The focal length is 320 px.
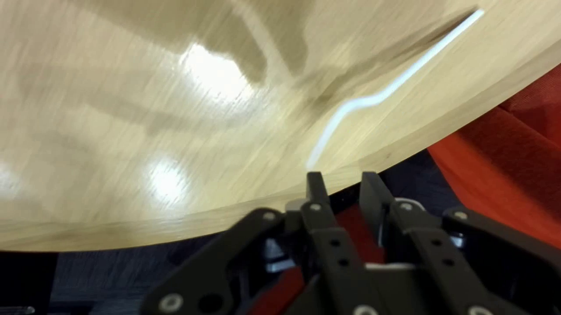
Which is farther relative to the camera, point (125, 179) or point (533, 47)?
point (533, 47)

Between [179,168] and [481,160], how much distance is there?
51.1 cm

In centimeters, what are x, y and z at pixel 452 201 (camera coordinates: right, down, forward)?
(65.7, 16.8, 125.5)

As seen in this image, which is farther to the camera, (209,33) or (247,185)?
(247,185)

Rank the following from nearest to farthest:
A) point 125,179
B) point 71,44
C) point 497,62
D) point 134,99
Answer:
point 71,44 → point 134,99 → point 125,179 → point 497,62

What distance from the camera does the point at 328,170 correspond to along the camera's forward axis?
0.267 m

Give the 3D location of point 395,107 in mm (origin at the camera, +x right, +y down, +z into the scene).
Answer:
(85, -39, 246)

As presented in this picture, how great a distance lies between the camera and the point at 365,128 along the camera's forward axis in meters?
0.251

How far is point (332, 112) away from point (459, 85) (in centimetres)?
10.6

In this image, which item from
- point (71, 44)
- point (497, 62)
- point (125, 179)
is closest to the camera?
point (71, 44)

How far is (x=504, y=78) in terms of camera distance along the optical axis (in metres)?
0.264

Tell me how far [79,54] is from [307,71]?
0.407 ft

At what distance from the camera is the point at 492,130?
50.7 cm

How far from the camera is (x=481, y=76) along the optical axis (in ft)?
0.829

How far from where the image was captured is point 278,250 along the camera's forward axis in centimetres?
11.8

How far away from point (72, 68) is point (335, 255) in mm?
156

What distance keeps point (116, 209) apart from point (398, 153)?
0.226m

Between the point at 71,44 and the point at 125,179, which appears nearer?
the point at 71,44

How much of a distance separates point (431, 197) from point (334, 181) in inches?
42.45

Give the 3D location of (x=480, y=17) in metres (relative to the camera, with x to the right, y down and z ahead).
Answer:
(0.133, -0.096, 0.218)

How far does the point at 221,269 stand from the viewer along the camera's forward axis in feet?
0.302

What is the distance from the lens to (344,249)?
0.094 m

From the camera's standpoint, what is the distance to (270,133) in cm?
22.5
